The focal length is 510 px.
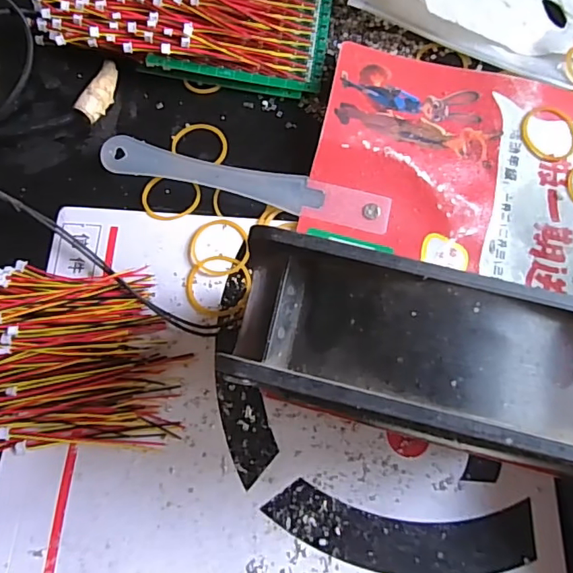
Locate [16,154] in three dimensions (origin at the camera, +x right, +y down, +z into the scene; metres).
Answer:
(-0.154, -0.076, 0.275)

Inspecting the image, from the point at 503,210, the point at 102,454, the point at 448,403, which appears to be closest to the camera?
the point at 448,403

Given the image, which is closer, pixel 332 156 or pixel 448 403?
pixel 448 403

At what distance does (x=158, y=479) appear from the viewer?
0.238 metres

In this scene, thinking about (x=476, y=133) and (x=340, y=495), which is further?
(x=476, y=133)

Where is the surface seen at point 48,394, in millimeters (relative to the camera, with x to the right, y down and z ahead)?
(-109, 47, 239)

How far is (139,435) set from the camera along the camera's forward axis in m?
0.239

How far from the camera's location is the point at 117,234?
26.1 centimetres

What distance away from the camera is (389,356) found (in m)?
0.136

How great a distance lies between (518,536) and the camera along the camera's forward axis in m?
0.242

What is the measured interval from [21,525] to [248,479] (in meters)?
0.097

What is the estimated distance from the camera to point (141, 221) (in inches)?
10.33

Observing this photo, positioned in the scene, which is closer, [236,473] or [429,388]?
[429,388]

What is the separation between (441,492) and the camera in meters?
0.243

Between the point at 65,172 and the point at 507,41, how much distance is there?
26.3cm

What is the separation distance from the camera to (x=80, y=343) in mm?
241

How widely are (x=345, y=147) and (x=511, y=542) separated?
190mm

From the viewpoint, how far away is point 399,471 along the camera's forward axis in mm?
245

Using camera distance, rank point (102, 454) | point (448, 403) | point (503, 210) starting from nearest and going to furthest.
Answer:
point (448, 403), point (102, 454), point (503, 210)

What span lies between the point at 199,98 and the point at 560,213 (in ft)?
0.671

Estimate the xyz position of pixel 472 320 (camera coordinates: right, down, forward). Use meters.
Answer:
(0.047, 0.007, 0.135)

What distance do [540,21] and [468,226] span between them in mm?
141

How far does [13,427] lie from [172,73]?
0.198m
